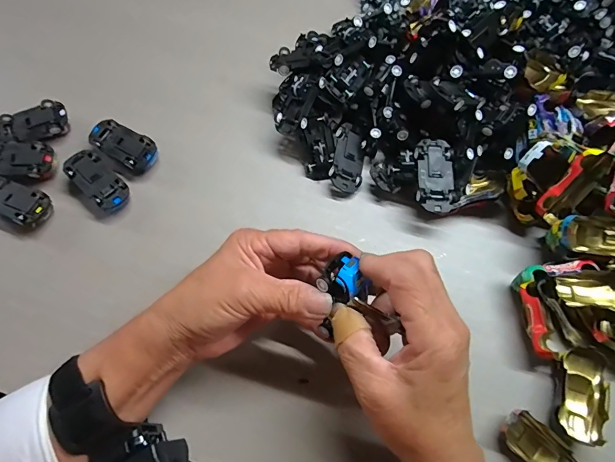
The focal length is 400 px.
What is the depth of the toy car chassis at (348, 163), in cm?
35.8
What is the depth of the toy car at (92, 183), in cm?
34.5
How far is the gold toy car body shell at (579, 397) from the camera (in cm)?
28.9
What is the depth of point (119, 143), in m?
0.349
